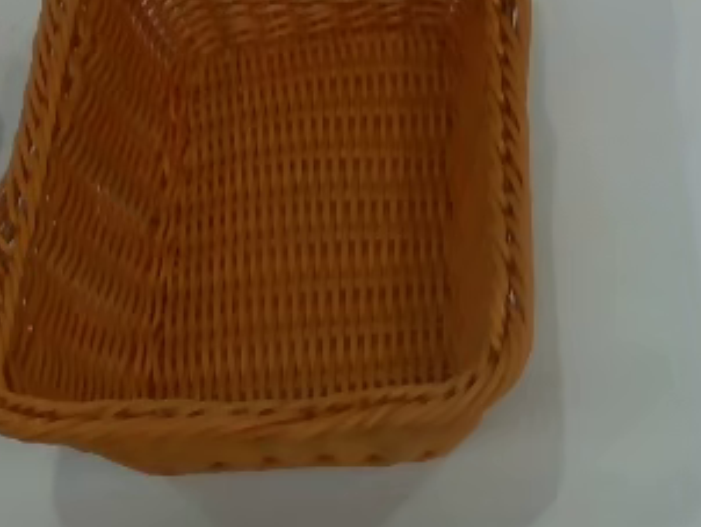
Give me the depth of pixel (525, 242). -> approximately 47.5 centimeters
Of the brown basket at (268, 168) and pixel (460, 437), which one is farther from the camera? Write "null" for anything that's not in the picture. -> the brown basket at (268, 168)
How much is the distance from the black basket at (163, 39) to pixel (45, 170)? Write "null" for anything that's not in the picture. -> null
